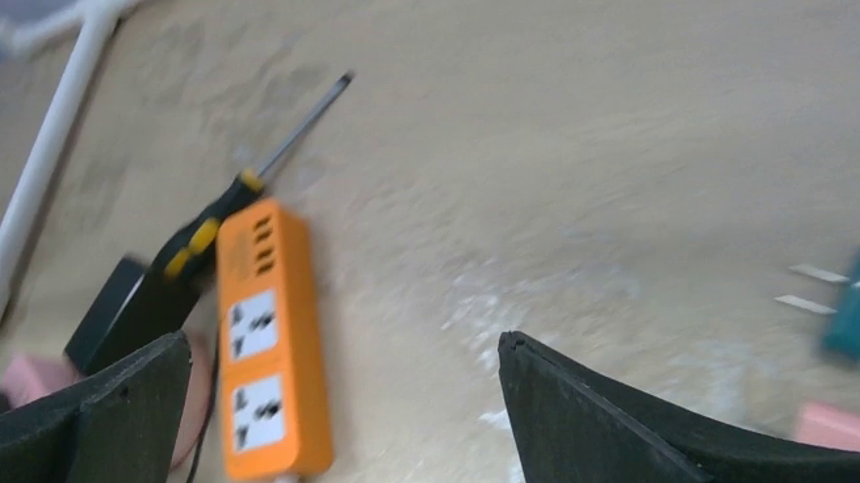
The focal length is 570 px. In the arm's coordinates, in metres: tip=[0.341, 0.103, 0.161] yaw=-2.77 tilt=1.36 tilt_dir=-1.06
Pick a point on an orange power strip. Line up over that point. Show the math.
Orange power strip: at (277, 441)
Where the gripper would land: (520, 431)
Error right in the picture ≈ -0.113 m
Error up in the picture ≈ 0.001 m
Picture right, in the arm's axes = (cos(yaw), sin(yaw)) = (cos(-2.77), sin(-2.77)) = (-0.932, -0.363)
Picture up, in the arm's axes = (-sin(yaw), cos(yaw)) = (0.363, -0.932)
Move = error right × picture right + error up × picture up = -0.113 × (-0.932, -0.363) + 0.001 × (0.363, -0.932) = (0.106, 0.040) m
Target = tip + move = (0.341, 0.103) + (0.106, 0.040) = (0.447, 0.143) m
Distance to move = √(0.106² + 0.040²) = 0.113 m
Lined up already (within 0.02 m)? 0.113 ≥ 0.02, so no
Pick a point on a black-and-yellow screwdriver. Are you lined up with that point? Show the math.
Black-and-yellow screwdriver: at (184, 257)
Where the gripper would land: (520, 431)
Error right in the picture ≈ -0.202 m
Error up in the picture ≈ 0.127 m
Picture right, in the arm's axes = (cos(yaw), sin(yaw)) = (cos(-2.77), sin(-2.77)) = (-0.932, -0.363)
Picture up, in the arm's axes = (-sin(yaw), cos(yaw)) = (0.363, -0.932)
Move = error right × picture right + error up × picture up = -0.202 × (-0.932, -0.363) + 0.127 × (0.363, -0.932) = (0.234, -0.045) m
Target = tip + move = (0.341, 0.103) + (0.234, -0.045) = (0.575, 0.058) m
Distance to move = √(0.234² + (-0.045)²) = 0.238 m
Lined up (within 0.02 m)? 0.238 ≥ 0.02, so no
